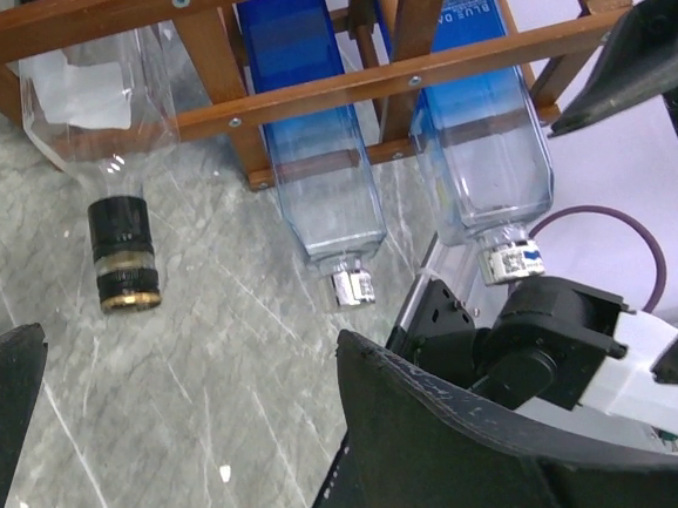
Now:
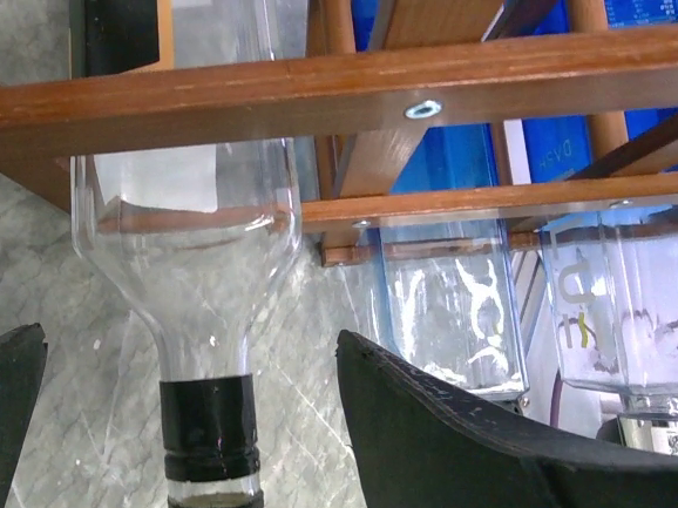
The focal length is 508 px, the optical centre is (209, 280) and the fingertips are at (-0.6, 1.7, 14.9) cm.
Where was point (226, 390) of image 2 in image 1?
[129, 204]
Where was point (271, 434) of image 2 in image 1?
[214, 310]
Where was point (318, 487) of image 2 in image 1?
[262, 354]
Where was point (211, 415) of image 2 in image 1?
[118, 216]
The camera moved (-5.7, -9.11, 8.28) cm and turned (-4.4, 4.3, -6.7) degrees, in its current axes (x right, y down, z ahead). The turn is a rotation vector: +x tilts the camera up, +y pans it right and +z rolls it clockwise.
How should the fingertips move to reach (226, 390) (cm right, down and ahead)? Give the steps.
Match in image 1: (129, 204)
Lens distortion: small
With the camera's turn undone = (129, 204) rotated by (4.4, -4.3, 6.7) degrees = (100, 151)
Parallax in y = 151 - 390 = -239 px
Pixels from centre = 151 - 280 = -129 px
Depth = (focal length × move down - pixels from centre × move ahead) / parallax = (508 × (-9.11) - (-129) × 8.28) / (-239) = (-4627.88 - (-1068.12)) / (-239) = -3559.76 / (-239) = 14.9 cm
Right of the camera = (x - centre x) × depth / focal length = (226 - 209) × 14.9 / 508 = 0.5 cm
Down from the camera = (y - centre y) × depth / focal length = (390 - 280) × 14.9 / 508 = 3.2 cm
From the fingertips = (right, down, depth) - fingertips = (0.5, 3.2, 14.9) - (-0.6, 1.7, 14.9) = (1.1, 1.5, 0.0) cm
Would the fingertips close on that exact spot? yes
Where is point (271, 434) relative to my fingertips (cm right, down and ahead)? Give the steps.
Match in image 1: (214, 310)
Lens distortion: small
With the camera's turn undone = (214, 310) rotated by (4.4, -4.3, 6.7) degrees = (175, 269)
Parallax in y = 269 - 434 = -165 px
Pixels from centre = 269 - 280 = -11 px
Depth = (focal length × move down - pixels from centre × move ahead) / parallax = (508 × (-9.11) - (-11) × 8.28) / (-165) = (-4627.88 - (-91.08)) / (-165) = -4536.8 / (-165) = 27.5 cm
Right of the camera = (x - centre x) × depth / focal length = (271 - 209) × 27.5 / 508 = 3.4 cm
Down from the camera = (y - centre y) × depth / focal length = (434 - 280) × 27.5 / 508 = 8.3 cm
From the fingertips = (right, down, depth) - fingertips = (3.4, 8.3, 27.5) - (-0.6, 1.7, 14.9) = (4.0, 6.6, 12.6) cm
Would the fingertips close on that exact spot? no
